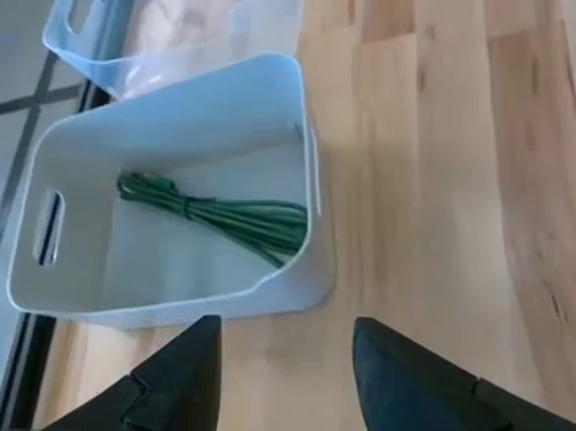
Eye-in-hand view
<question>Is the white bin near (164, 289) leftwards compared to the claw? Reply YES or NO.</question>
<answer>YES.</answer>
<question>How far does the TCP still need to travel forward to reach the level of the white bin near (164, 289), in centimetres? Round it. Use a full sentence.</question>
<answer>Measured along the approach axis, the fingertips are short of the white bin near (164, 289) by 22 cm.</answer>
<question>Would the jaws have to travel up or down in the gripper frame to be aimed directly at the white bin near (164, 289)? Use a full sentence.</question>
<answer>In the end effector's frame, pointing straight at the white bin near (164, 289) requires the gripper to move down.</answer>
